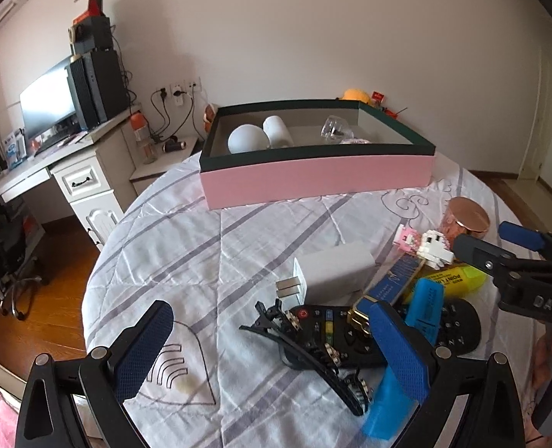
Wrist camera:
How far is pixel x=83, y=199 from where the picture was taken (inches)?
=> 30.9
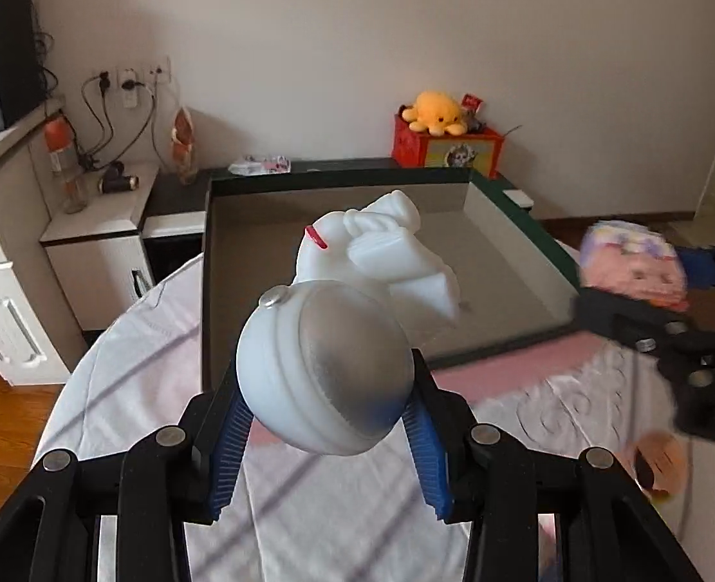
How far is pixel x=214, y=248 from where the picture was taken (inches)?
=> 12.0
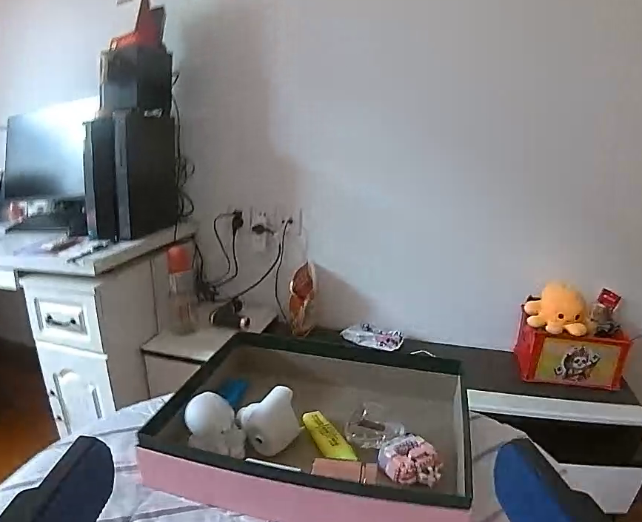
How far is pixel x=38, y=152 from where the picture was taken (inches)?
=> 55.9
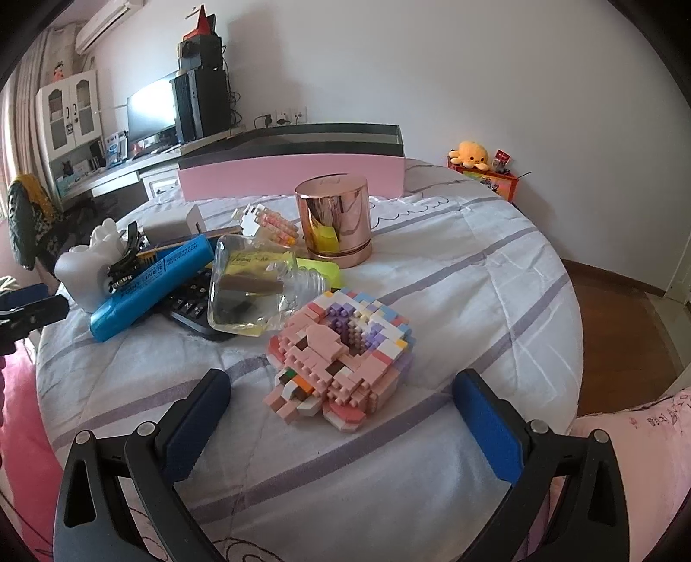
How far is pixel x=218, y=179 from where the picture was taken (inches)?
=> 10.7
